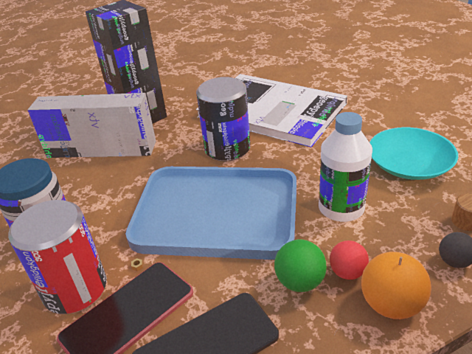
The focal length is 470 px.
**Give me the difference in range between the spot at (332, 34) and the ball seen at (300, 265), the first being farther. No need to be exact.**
I'd say 60 centimetres.

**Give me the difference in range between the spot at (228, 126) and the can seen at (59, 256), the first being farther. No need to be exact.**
I'd say 22 centimetres.

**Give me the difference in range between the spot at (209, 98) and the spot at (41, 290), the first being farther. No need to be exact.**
I'd say 17 centimetres.

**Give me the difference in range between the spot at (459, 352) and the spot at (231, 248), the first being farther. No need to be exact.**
I'd say 57 centimetres.

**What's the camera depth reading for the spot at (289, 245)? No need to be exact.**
Maybe 50 centimetres.

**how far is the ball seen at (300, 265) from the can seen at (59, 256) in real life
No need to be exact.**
roughly 24 centimetres

